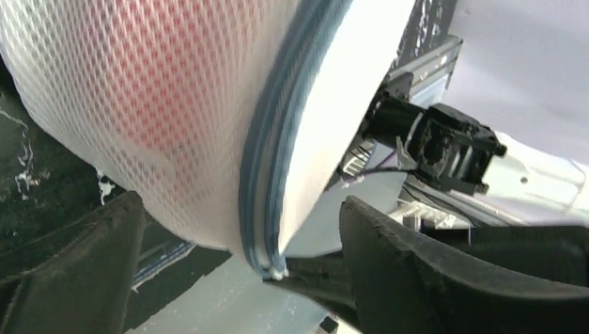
hey which is further back, the surface at (488, 95) or the surface at (17, 234) -> The surface at (488, 95)
hey which is further back, the surface at (354, 168) or the surface at (452, 257) -> The surface at (354, 168)
hey which is further back, the surface at (243, 133) or the surface at (135, 292) -> The surface at (135, 292)
In this image, is the surface at (448, 163) over 100 cm away from the camera? Return a boolean. -> False
I need the actual distance from the surface at (354, 168) to the surface at (243, 133), not the on-screen one. -> 45.2 cm
Could you work out the distance between the surface at (488, 95) and the surface at (448, 163)? -> 32.8 cm
